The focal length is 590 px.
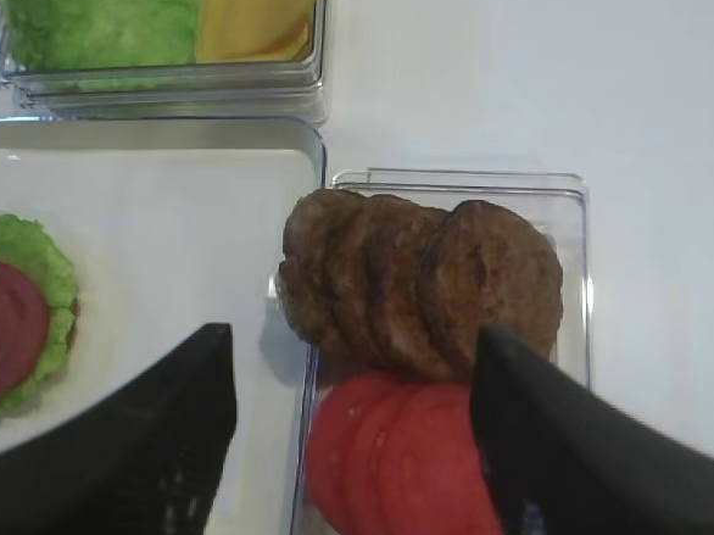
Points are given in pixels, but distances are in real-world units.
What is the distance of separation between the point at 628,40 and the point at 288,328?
0.278 metres

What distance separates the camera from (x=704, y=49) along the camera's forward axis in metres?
0.366

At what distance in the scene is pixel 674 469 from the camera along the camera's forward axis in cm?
6.8

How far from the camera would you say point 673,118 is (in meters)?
0.356

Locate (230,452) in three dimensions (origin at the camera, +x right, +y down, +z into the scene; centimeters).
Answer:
(-6.9, 10.1, 33.1)

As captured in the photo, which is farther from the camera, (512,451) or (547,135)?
(547,135)

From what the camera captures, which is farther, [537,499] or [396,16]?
[396,16]

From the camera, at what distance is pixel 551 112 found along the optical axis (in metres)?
0.367

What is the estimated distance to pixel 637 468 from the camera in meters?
0.068

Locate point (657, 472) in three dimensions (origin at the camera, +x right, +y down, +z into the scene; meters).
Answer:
(0.033, 0.023, 0.067)

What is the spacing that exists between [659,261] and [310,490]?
22.4 centimetres

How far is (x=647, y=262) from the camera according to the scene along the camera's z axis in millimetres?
334

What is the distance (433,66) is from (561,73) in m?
0.080

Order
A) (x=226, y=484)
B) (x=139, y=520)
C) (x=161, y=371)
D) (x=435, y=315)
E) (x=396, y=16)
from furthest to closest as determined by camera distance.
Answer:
(x=396, y=16)
(x=226, y=484)
(x=435, y=315)
(x=161, y=371)
(x=139, y=520)

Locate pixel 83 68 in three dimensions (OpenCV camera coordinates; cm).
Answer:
(-16.9, -12.3, 36.6)

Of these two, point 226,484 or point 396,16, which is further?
point 396,16

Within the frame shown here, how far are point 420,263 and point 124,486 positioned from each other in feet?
0.751

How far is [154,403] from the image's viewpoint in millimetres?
85

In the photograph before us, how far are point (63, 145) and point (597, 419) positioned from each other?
40.6 cm

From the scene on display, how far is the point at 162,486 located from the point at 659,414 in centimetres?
29.5

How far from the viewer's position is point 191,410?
0.095 meters

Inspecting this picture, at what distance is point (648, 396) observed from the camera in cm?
31.4

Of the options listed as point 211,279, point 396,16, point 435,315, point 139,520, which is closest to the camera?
point 139,520
